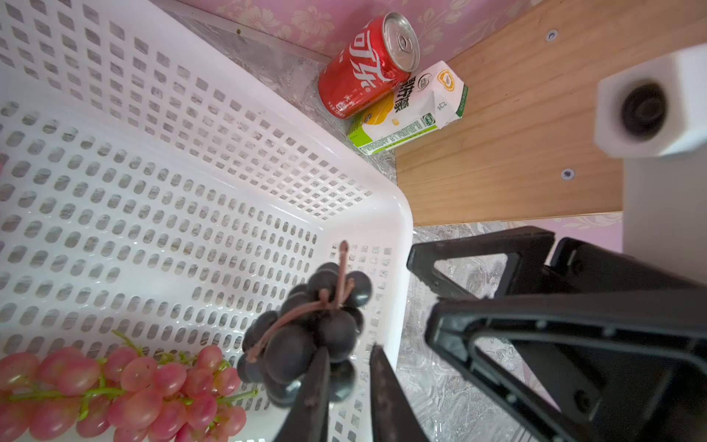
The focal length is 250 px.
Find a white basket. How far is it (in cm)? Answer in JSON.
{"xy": [182, 197], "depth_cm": 21.6}
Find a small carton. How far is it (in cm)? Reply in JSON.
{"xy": [423, 105], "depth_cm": 25.3}
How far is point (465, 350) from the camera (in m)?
0.082
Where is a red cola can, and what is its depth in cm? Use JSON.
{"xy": [374, 65], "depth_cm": 24.4}
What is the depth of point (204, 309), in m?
0.217
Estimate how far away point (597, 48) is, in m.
0.216
